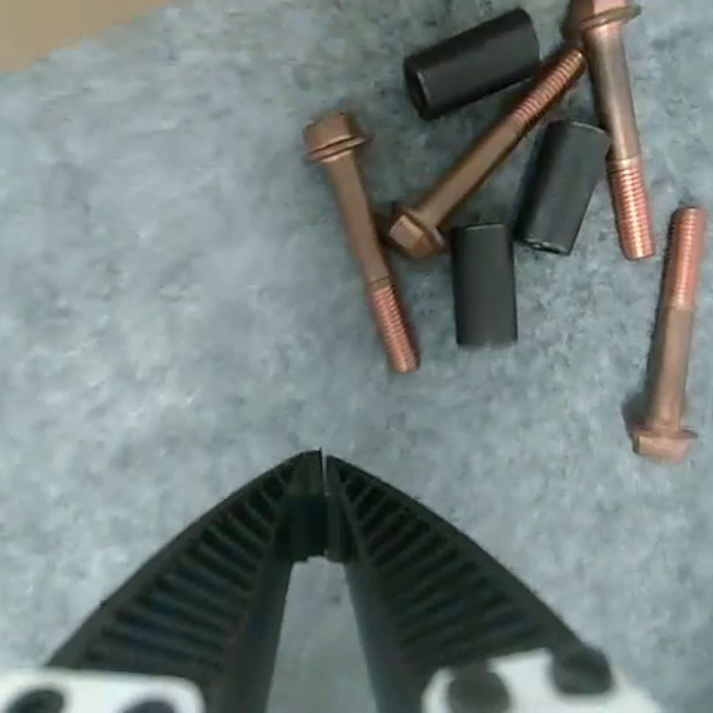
the loose sleeves width (real): 1.7 cm.
the loose sleeves end-to-end length: 3.4 cm.
straight-line distance the loose sleeves @ x=484, y=281 to the crossed bolt @ x=487, y=158: 3.5 cm.
the loose sleeves distance to camera: 18.9 cm.
